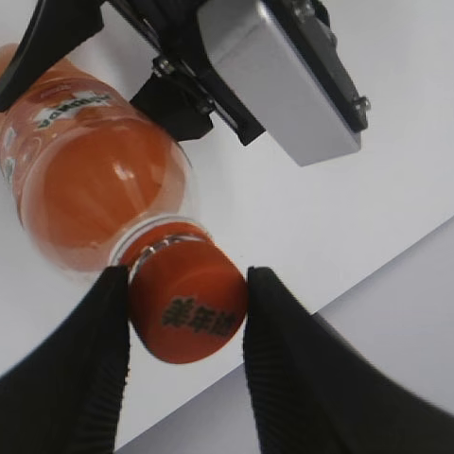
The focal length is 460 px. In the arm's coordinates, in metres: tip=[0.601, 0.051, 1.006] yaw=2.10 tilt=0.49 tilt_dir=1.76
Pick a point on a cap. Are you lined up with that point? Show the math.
Cap: at (187, 305)
Going straight down, the gripper lands at: (189, 307)
Error right in the picture ≈ -0.005 m
Error up in the picture ≈ 0.012 m
Picture right, in the arm's axes = (cos(yaw), sin(yaw)) = (cos(2.10), sin(2.10)) = (-0.505, 0.863)
Picture up, in the arm's axes = (-sin(yaw), cos(yaw)) = (-0.863, -0.505)
Move = error right × picture right + error up × picture up = -0.005 × (-0.505, 0.863) + 0.012 × (-0.863, -0.505) = (-0.008, -0.010) m
Target = tip + move = (0.601, 0.051) + (-0.008, -0.010) = (0.593, 0.041) m
Length of the move = √((-0.008)² + (-0.010)²) = 0.013 m
Lined up (within 0.02 m)? 0.013 < 0.02, so yes
